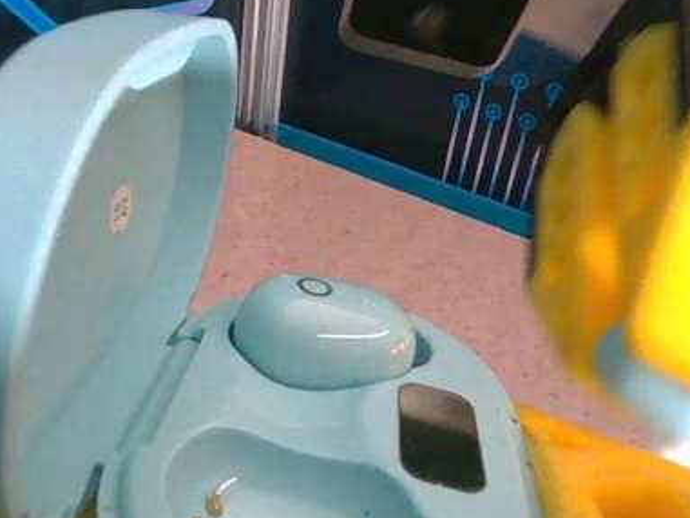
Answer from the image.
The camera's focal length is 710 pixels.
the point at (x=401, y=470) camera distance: 6 cm
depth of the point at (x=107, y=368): 7 cm
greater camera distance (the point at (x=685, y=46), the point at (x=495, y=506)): the point at (x=685, y=46)
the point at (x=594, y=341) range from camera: 11 cm
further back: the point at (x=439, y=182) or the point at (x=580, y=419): the point at (x=439, y=182)
